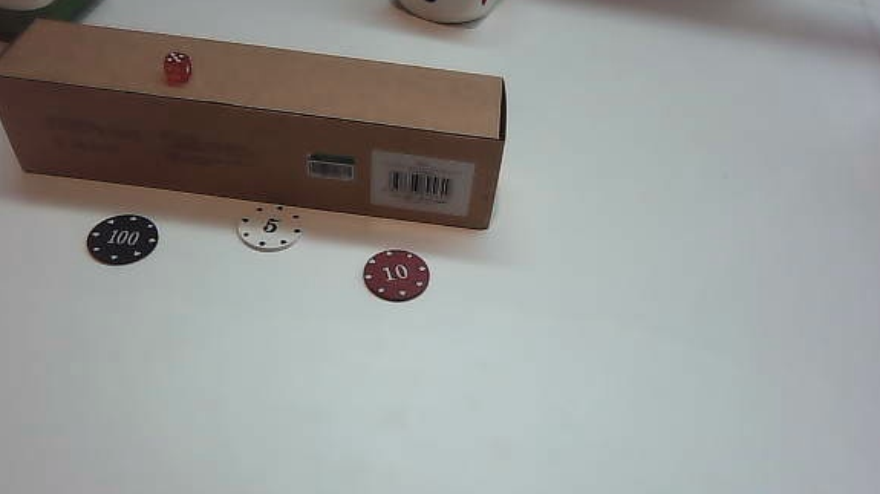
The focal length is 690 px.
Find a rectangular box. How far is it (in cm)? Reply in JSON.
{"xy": [230, 118], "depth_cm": 39.2}
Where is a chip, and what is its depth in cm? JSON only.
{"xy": [270, 227], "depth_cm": 42.0}
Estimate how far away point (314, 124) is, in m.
0.390
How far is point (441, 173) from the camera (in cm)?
40.7
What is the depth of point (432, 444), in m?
0.338
